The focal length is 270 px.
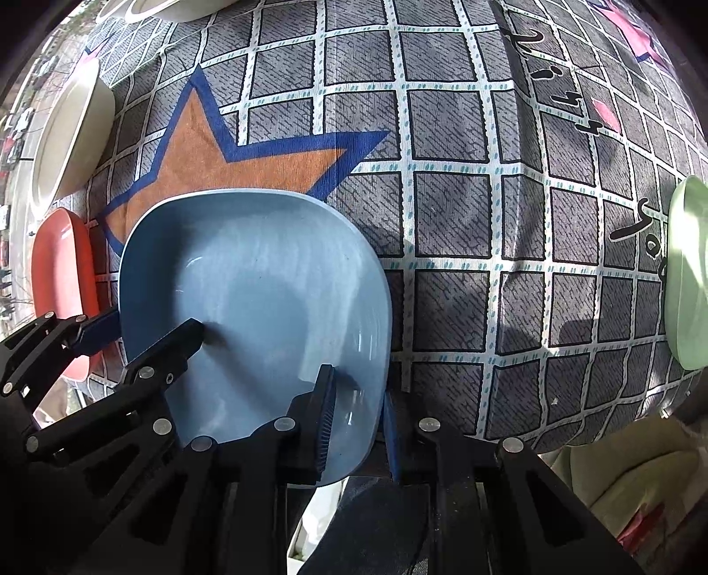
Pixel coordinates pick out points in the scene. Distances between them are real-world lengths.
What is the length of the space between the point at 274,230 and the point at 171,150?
0.389 feet

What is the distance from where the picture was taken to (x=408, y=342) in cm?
13.5

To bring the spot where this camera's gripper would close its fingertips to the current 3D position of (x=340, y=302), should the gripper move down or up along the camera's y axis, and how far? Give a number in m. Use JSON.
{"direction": "up", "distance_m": 0.036}

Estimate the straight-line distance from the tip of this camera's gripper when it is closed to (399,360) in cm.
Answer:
2.3

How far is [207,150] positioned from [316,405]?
0.509ft

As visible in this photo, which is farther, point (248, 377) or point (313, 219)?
point (248, 377)

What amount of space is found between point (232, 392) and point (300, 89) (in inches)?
6.76

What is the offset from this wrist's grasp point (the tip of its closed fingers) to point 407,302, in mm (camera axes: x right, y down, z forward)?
(23, -36, 2)

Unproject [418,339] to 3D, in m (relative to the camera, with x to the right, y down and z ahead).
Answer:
(0.031, 0.019, 0.134)

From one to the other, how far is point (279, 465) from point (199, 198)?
4.46 inches

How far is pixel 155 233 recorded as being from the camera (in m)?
0.111

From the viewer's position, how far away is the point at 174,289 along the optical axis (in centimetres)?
12.9

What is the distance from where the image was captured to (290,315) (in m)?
0.121

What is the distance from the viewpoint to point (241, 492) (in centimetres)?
4.7

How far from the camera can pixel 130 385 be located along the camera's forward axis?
2.92 inches

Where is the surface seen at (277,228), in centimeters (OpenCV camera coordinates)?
(-3.4, -3.1, 11.0)

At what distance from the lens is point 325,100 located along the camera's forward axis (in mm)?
116

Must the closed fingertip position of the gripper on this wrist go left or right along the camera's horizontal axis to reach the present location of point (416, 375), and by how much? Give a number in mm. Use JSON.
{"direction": "right", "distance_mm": 30}

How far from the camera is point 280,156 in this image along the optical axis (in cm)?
12.6

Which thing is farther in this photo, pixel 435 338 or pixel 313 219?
pixel 435 338

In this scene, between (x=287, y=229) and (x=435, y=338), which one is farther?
(x=435, y=338)

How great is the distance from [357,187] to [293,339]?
0.078 m

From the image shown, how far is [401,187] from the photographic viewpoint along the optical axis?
0.396ft

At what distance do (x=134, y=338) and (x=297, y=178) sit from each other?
0.128 metres

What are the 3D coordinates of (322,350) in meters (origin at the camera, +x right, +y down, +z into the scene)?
(-0.015, 0.021, 0.118)
